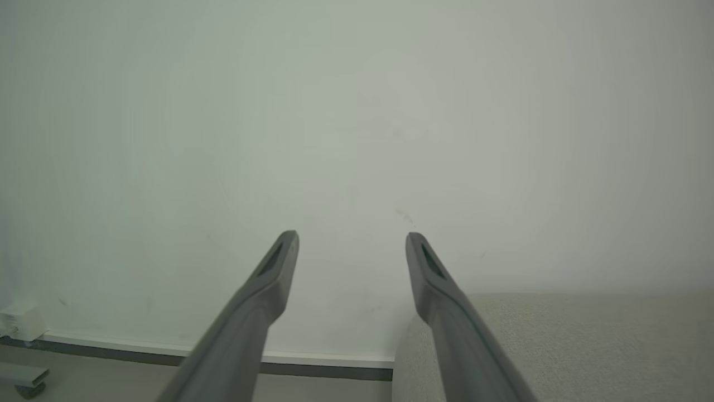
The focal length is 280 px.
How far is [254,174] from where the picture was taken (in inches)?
21.49

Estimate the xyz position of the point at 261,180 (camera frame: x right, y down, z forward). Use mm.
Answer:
(-188, -88, 549)

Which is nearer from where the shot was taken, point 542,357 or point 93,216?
point 542,357

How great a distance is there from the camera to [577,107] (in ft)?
1.49

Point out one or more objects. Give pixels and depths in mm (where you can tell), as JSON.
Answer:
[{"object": "white box", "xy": [20, 320]}, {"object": "seat", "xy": [557, 347], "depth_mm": 308}]

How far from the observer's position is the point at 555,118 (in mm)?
463

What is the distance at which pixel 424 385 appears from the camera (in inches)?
13.16

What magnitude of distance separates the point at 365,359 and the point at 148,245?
1.909 ft

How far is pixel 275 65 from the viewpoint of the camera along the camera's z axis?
1.571 ft

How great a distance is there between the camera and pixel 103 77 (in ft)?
1.67

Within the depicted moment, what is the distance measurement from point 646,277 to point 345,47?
0.77m

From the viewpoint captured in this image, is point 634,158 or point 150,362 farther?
point 150,362

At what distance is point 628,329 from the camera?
315 mm

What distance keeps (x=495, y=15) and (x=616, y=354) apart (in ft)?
1.67

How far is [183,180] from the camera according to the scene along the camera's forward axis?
22.10 inches

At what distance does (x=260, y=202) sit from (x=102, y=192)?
1.197 feet

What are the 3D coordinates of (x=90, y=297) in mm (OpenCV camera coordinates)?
(-689, 192, 684)

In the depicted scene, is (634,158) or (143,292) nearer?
(634,158)
